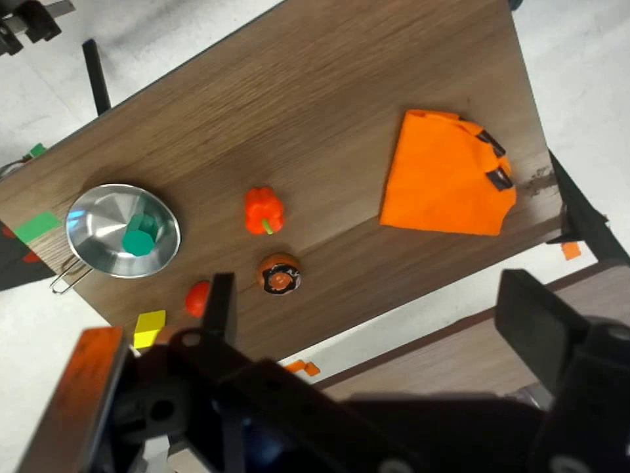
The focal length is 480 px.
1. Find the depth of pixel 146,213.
about 587mm
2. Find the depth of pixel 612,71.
about 1288mm
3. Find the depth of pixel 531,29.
about 1209mm
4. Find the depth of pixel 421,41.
about 529mm
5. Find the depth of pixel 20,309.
about 1519mm
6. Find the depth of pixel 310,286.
about 694mm
